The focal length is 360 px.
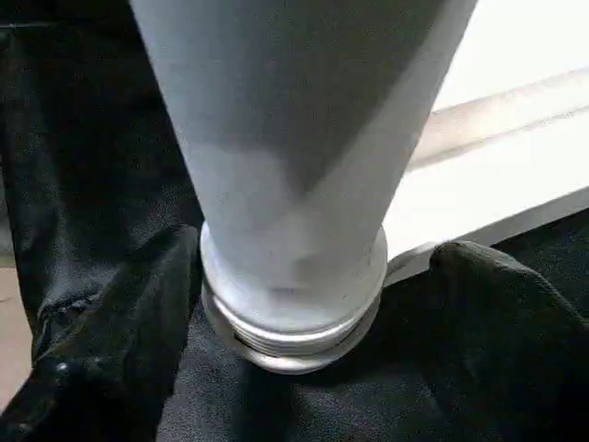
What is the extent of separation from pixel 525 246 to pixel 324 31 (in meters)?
0.154

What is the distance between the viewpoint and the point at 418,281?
0.503 feet

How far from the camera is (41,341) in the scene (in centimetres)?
13.6

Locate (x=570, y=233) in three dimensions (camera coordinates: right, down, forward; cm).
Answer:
(12.8, 0.5, 16.7)

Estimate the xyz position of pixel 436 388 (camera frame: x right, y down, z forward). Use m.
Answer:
(0.053, 0.062, 0.134)

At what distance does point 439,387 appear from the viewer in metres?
0.134

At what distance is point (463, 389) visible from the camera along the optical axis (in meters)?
0.134

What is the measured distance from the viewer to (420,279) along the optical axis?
0.504ft

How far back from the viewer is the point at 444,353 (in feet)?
0.458

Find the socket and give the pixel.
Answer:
[294,304]

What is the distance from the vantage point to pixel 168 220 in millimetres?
162

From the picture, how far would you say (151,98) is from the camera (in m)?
0.199
